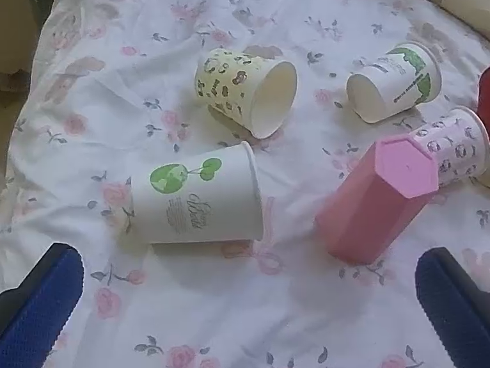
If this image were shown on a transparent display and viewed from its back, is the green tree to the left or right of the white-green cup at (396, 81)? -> Right.
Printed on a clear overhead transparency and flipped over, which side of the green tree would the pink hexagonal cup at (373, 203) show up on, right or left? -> Left.
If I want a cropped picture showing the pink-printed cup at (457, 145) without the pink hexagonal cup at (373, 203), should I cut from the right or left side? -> Left.
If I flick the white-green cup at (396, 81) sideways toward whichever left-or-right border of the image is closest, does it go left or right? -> Right.
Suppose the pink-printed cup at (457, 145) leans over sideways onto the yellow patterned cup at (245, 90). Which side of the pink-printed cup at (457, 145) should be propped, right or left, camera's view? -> Left.
